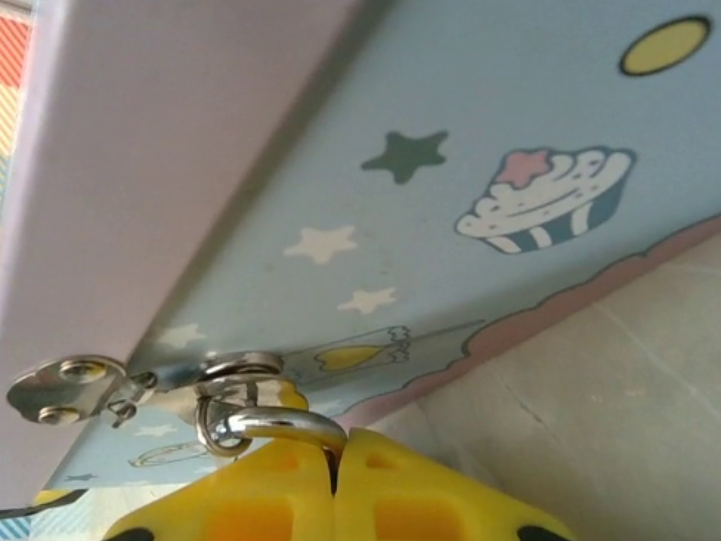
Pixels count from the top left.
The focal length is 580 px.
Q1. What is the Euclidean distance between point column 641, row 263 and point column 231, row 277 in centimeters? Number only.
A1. 5.3

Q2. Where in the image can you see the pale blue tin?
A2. column 508, row 82

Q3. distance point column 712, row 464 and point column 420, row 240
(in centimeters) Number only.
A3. 4.4

